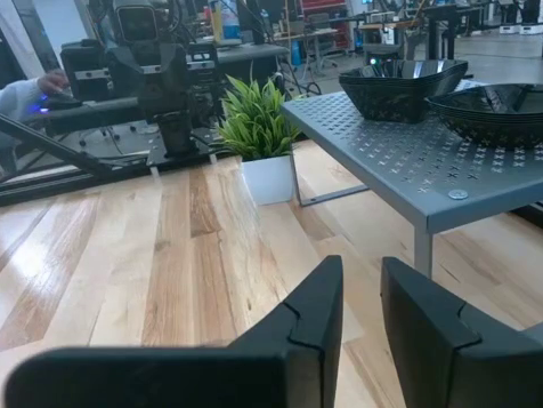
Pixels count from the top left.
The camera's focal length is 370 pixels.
Prompt: how far to the squarish dish at (400, 89) from the fingertips
(Unit: mm)
Response: 232 mm.

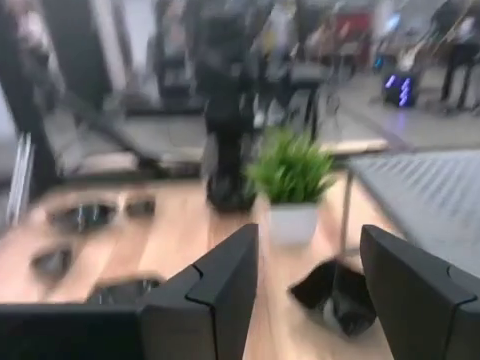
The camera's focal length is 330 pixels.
Prompt: how far to the potted plant at (292, 171) from the fingertips
(Unit: mm)
Response: 309 mm.

